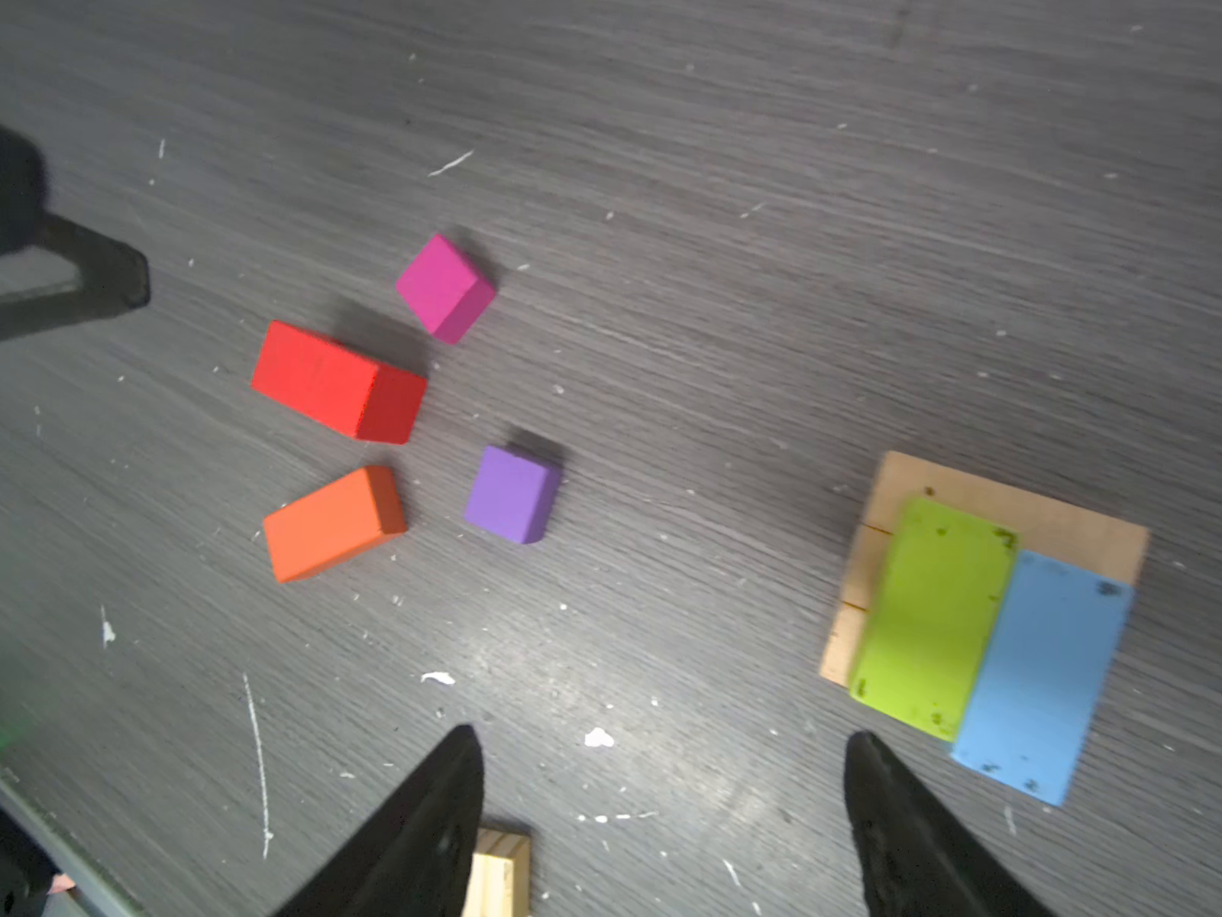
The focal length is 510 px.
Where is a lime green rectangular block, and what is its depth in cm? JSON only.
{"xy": [951, 555], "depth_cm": 14.8}
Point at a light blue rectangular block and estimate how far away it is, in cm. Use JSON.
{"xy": [1063, 613], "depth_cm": 13.9}
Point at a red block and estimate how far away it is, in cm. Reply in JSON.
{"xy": [360, 396], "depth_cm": 20.8}
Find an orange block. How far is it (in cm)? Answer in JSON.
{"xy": [340, 520], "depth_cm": 22.2}
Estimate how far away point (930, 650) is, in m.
0.148
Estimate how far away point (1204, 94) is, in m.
0.161
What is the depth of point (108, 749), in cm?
27.6
